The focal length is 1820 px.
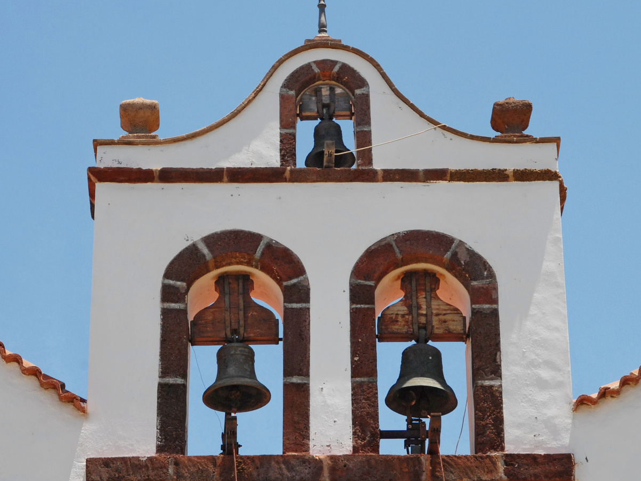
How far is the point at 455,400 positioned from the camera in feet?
44.6

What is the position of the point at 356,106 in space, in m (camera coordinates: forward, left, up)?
(14.71, -0.29, 1.09)

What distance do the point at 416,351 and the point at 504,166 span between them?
5.60 feet

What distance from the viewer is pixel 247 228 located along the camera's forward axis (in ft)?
46.0

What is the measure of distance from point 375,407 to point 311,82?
2.99 m

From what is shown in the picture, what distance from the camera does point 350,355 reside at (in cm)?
1354

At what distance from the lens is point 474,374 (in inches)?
532

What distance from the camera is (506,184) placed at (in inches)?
561

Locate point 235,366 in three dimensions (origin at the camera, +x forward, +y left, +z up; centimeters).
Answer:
(1357, 63, -94)

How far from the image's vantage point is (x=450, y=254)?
13951mm

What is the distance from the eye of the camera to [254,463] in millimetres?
12977

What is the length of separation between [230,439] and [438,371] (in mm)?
1668

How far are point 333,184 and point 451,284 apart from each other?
1203mm

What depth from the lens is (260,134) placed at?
14503mm

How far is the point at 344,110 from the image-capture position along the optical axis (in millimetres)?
14983

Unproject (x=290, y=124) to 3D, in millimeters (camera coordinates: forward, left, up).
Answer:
(14564, 243, 927)

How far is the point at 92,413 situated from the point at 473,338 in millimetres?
2890

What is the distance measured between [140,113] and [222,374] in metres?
2.35
